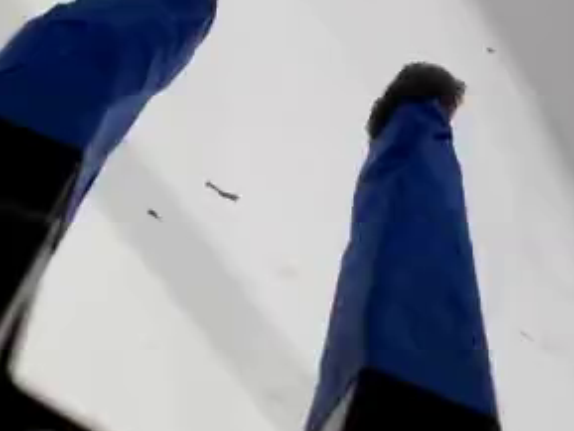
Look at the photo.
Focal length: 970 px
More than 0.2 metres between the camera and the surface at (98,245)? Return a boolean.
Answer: True
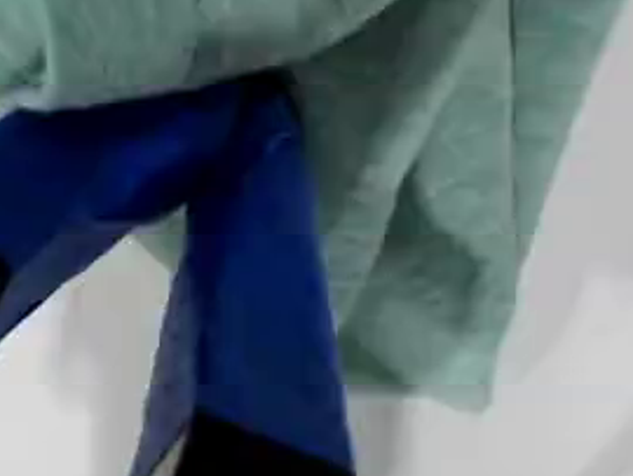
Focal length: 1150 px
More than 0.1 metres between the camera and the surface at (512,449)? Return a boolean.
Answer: True
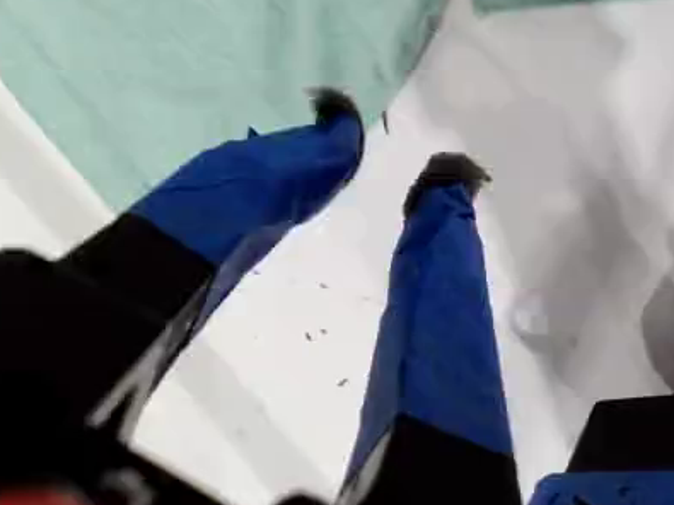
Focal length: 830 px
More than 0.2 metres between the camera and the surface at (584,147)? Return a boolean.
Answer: True
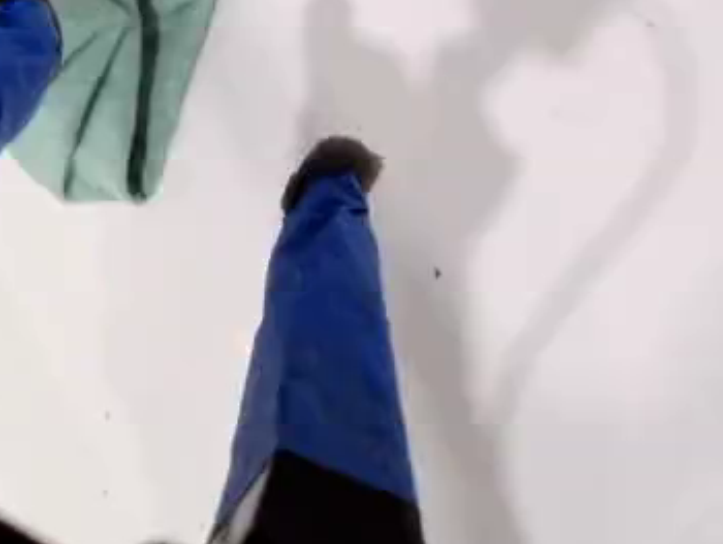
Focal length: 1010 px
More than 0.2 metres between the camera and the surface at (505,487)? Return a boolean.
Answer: True
